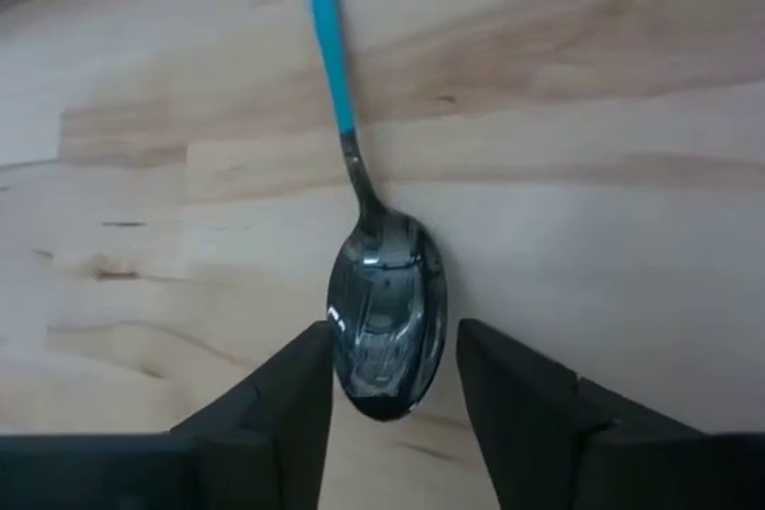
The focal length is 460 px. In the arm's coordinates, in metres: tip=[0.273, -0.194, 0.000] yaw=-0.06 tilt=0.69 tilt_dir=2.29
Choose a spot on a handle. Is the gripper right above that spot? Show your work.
Handle: at (333, 44)
Spot straight below the gripper: (397, 336)
Gap right in the picture ≈ -0.023 m
Gap up in the picture ≈ 0.084 m
Picture right, in the arm's axes = (cos(yaw), sin(yaw)) = (cos(-0.06), sin(-0.06)) = (0.998, -0.060)
Picture up, in the arm's axes = (-sin(yaw), cos(yaw)) = (0.060, 0.998)
Move = gap right × picture right + gap up × picture up = -0.023 × (0.998, -0.060) + 0.084 × (0.060, 0.998) = (-0.018, 0.085) m
Goal = tip + move = (0.273, -0.194) + (-0.018, 0.085) = (0.255, -0.109) m
Distance to move = √((-0.018)² + 0.085²) = 0.087 m
Lined up (within 0.02 m)? 0.087 ≥ 0.02, so no
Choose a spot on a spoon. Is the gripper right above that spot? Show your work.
Spoon: at (387, 281)
Spot straight below the gripper: (397, 336)
Gap right in the picture ≈ -0.002 m
Gap up in the picture ≈ 0.013 m
Picture right, in the arm's axes = (cos(yaw), sin(yaw)) = (cos(-0.06), sin(-0.06)) = (0.998, -0.060)
Picture up, in the arm's axes = (-sin(yaw), cos(yaw)) = (0.060, 0.998)
Move = gap right × picture right + gap up × picture up = -0.002 × (0.998, -0.060) + 0.013 × (0.060, 0.998) = (-0.001, 0.013) m
Goal = tip + move = (0.273, -0.194) + (-0.001, 0.013) = (0.272, -0.181) m
Distance to move = √((-0.001)² + 0.013²) = 0.013 m
Lined up (within 0.02 m)? 0.013 < 0.02, so yes
